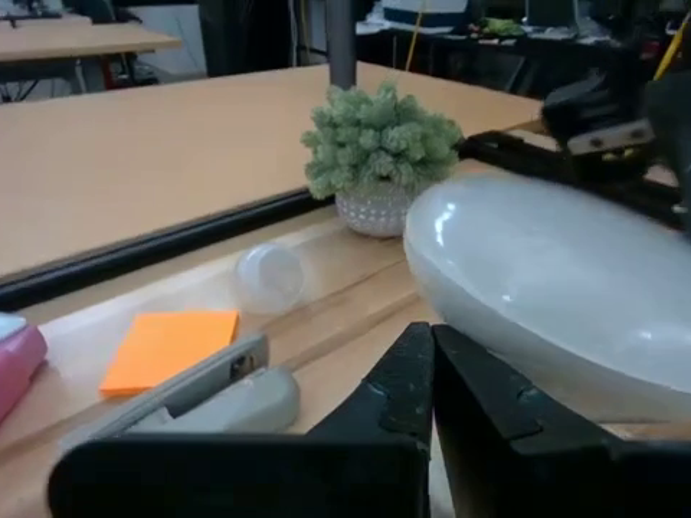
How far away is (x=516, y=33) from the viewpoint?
213.4cm

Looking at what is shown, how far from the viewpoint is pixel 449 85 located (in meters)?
1.140

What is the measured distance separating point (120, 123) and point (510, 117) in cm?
72.3

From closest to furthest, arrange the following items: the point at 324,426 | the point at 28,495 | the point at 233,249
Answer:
the point at 324,426 < the point at 28,495 < the point at 233,249

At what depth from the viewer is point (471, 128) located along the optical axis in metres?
0.819

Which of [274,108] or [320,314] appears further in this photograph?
[274,108]

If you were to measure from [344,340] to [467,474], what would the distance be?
0.274 metres

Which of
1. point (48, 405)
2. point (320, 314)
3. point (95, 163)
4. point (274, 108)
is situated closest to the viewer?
point (48, 405)

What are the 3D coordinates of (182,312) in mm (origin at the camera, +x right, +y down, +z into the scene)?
(-124, 41, 364)

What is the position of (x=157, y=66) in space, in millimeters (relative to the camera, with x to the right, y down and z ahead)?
(-898, -923, 2300)

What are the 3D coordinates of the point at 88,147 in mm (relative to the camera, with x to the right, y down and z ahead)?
(-396, -172, 745)

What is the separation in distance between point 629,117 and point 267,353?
24.5 centimetres

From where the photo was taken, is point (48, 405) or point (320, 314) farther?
point (320, 314)

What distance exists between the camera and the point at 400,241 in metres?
0.467

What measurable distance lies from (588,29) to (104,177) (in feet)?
7.262

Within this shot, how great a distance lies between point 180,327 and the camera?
0.349 meters

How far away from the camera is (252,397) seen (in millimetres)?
266

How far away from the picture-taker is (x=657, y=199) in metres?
0.508

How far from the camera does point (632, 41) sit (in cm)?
178.7

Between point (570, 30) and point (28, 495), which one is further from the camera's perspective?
point (570, 30)

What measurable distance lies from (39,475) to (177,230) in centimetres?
25.0

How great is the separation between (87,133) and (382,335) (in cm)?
70.1

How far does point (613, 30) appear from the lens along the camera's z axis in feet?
6.566
